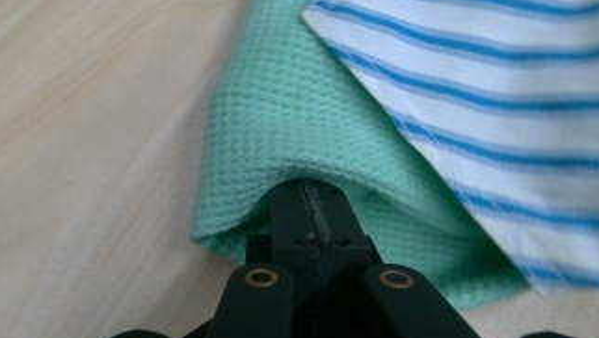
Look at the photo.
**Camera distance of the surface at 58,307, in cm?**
Roughly 9.7 centimeters

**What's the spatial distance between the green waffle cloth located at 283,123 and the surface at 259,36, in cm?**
Roughly 3.1 centimeters

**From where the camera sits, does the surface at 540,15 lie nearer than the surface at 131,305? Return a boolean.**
False

